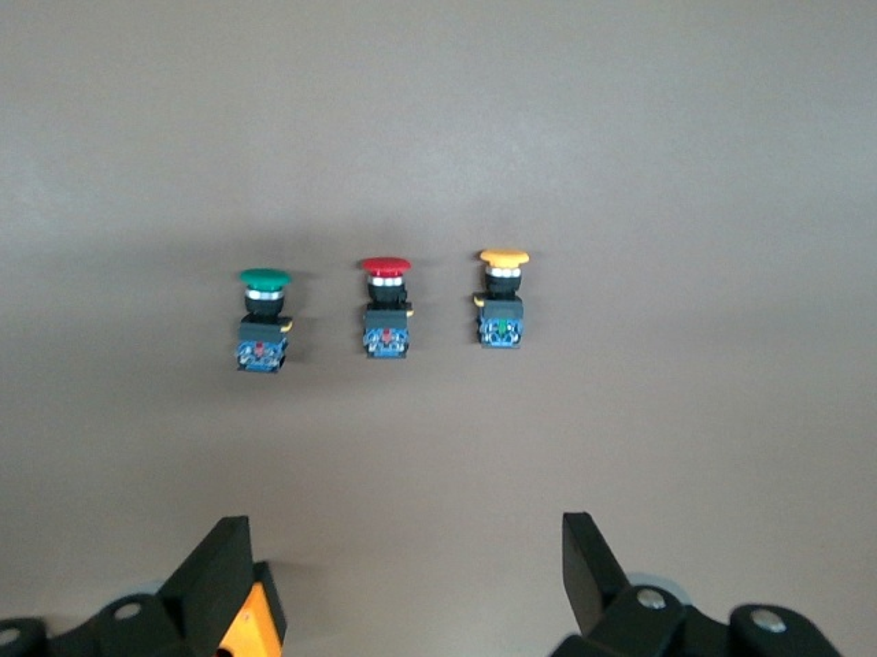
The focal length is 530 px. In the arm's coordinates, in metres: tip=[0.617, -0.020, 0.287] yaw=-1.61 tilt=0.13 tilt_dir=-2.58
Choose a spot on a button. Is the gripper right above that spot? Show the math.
Button: at (263, 319)
Spot straight below the gripper: (400, 333)
Gap right in the image: about -0.107 m
Gap up in the image: about 0.013 m
Image right, in the arm's axes = (cos(yaw), sin(yaw)) = (cos(-1.61), sin(-1.61)) = (-0.039, -0.999)
Image up, in the arm's axes = (-sin(yaw), cos(yaw)) = (0.999, -0.039)
Move = gap right * image right + gap up * image up = -0.107 * (-0.039, -0.999) + 0.013 * (0.999, -0.039) = (0.017, 0.106) m
Target = tip + move = (0.617, -0.020) + (0.017, 0.106) = (0.634, 0.086) m
Length of the move = sqrt(0.017^2 + 0.106^2) = 0.107 m
Lined up (within 0.02 m)? 0.107 >= 0.02, so no
